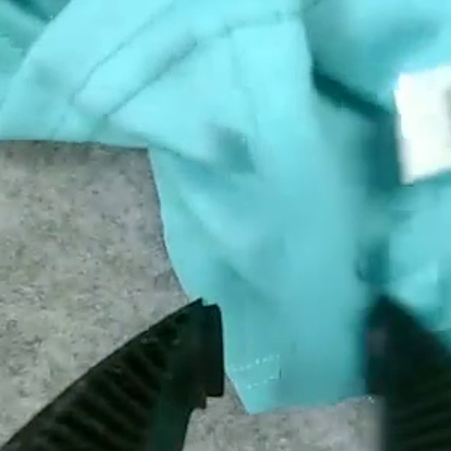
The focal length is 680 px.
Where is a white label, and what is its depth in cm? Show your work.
Position in the image: (436, 99)
Opposite edges: (435, 68), (445, 171)
Span in the image = √((445 - 435)² + (171 - 68)²) = 103 px
Real span ≈ 2.0 cm
Depth = focal length · real span / span in the image = 680 · 2.0 / 103 = 13.2 cm
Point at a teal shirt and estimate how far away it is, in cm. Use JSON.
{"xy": [233, 36], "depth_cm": 12.2}
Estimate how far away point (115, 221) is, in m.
0.168
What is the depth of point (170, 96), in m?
0.126
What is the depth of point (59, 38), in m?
0.125
